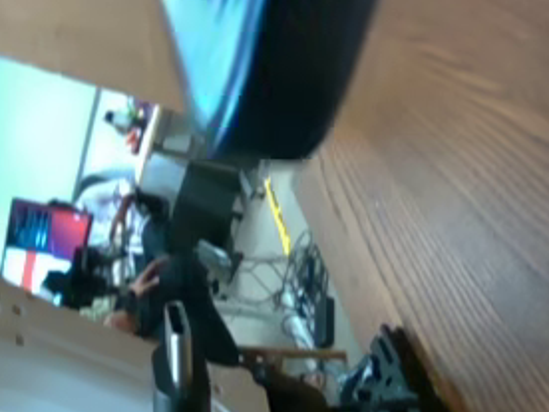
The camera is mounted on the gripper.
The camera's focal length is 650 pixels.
Question: please estimate depth for pixel (84,265)
In inches, please.
Answer: 108.8 in, roughly.

Question: How far away does pixel (446,343) sit from the point where this was shot in inches?
Answer: It's roughly 19.7 in from the lens.

Question: Taking depth into account, what's the distance between pixel (124,144) and pixel (313,204) in inches?
Answer: approx 115.4 in

Question: Find the depth of pixel (313,204). In inches, please.
Answer: It's roughly 32.6 in from the lens.

